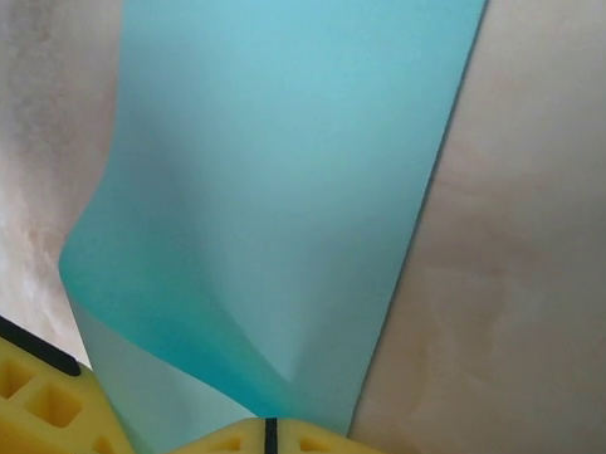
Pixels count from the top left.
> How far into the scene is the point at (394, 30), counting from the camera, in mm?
77 mm
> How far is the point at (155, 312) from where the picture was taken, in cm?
13.3 cm
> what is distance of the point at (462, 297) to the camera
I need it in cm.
7.4 cm
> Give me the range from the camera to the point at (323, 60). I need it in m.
0.086 m
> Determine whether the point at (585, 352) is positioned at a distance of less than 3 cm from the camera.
Nope
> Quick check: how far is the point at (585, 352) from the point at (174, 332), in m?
0.095 m
